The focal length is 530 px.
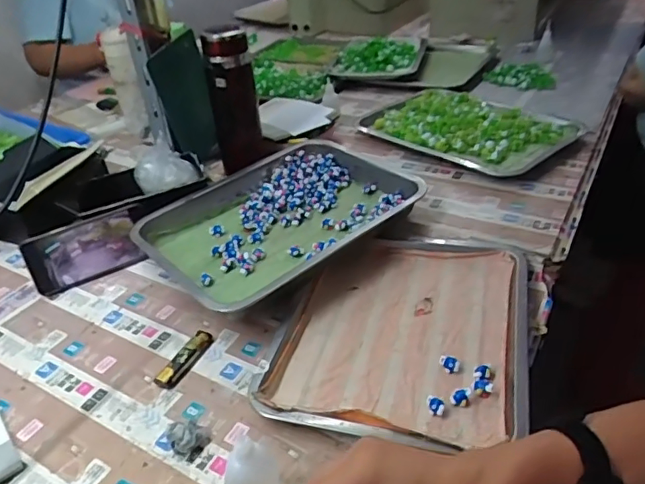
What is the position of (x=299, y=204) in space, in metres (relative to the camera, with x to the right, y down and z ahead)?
(-0.033, -0.054, 0.758)

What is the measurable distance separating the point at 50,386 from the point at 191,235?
25.7 centimetres

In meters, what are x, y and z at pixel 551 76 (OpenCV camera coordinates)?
(0.455, -0.327, 1.056)

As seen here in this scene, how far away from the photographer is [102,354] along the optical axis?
0.606 meters

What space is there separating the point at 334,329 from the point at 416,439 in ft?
0.577

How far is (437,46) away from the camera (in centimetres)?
112.3

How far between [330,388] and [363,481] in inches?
7.83

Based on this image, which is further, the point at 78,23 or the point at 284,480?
the point at 78,23

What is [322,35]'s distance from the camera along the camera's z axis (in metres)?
1.217

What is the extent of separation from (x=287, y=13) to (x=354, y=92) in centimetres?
38.6

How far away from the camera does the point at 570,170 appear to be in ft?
2.546

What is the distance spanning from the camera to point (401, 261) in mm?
681

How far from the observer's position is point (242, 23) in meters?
1.333

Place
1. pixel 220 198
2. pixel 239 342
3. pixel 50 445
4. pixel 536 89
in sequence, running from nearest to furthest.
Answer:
pixel 50 445 < pixel 239 342 < pixel 220 198 < pixel 536 89

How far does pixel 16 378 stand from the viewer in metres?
0.583

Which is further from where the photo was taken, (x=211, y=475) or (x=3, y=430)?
(x=3, y=430)

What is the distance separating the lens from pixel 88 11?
121.5 centimetres

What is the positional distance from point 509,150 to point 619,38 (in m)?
0.686

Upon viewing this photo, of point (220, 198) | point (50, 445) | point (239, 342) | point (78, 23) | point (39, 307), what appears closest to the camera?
point (50, 445)

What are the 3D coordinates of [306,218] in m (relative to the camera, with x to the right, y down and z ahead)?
(-0.022, -0.032, 0.739)

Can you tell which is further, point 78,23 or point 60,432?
point 78,23

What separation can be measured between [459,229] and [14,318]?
1.875 ft

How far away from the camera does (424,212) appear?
0.725m
